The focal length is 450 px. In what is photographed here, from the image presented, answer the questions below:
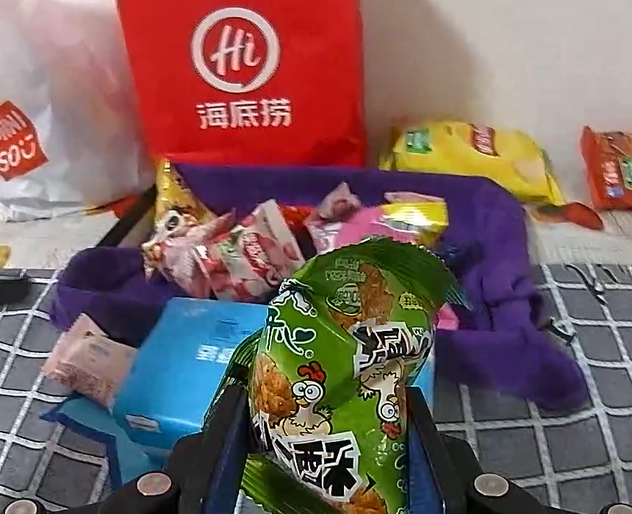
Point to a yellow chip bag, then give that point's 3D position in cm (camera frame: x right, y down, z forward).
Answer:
(469, 151), at (15.4, -10.8, 43.4)

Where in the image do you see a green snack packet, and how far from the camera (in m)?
(344,394), 0.098 m

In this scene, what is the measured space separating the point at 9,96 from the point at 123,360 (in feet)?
1.057

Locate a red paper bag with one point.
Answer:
(241,48)

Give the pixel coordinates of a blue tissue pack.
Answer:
(182, 365)

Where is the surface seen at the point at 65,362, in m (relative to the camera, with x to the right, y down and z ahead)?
(-0.165, 0.067, 0.260)

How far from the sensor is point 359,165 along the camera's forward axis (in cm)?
44.1

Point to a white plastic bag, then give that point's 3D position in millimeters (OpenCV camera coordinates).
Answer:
(20, 78), at (-296, -185, 362)

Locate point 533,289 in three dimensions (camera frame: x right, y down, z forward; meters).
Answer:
(0.141, 0.020, 0.271)

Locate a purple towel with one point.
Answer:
[491,313]

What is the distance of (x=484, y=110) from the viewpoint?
1.615 feet

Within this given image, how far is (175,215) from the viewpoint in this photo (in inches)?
13.60

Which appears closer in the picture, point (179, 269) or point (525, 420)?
point (525, 420)

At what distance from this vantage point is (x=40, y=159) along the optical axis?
424 mm

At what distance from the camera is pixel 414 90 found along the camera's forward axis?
493mm

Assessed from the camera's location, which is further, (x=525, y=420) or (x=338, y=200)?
(x=338, y=200)

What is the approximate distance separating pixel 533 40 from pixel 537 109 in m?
0.087

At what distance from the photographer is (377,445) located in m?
0.096

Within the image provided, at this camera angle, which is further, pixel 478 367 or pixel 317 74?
pixel 317 74

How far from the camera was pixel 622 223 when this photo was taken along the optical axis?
1.323ft

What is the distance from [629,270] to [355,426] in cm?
34.4

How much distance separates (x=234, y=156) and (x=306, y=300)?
0.374 m

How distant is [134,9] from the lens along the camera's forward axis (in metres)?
0.365
